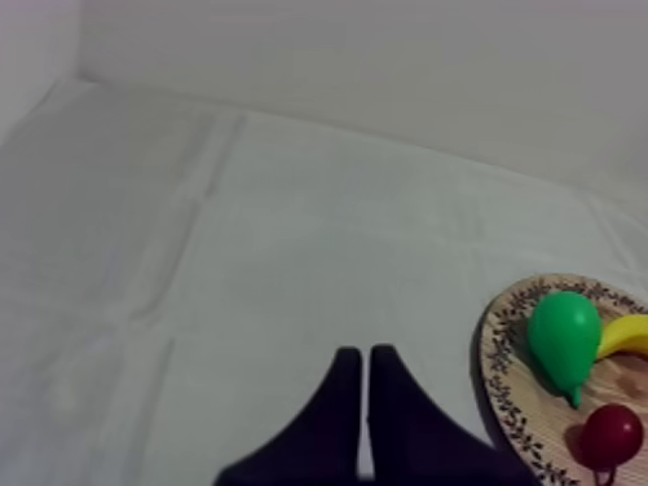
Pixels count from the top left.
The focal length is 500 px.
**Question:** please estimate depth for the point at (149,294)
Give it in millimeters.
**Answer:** 370

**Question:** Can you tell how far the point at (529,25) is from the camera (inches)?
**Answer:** 23.4

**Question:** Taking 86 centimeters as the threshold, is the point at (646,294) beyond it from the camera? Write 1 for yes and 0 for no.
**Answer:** 0

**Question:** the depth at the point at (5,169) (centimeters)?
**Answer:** 45.1

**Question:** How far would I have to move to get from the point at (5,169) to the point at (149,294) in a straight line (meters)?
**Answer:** 0.249

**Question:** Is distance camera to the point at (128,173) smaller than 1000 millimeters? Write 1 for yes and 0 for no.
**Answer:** 1

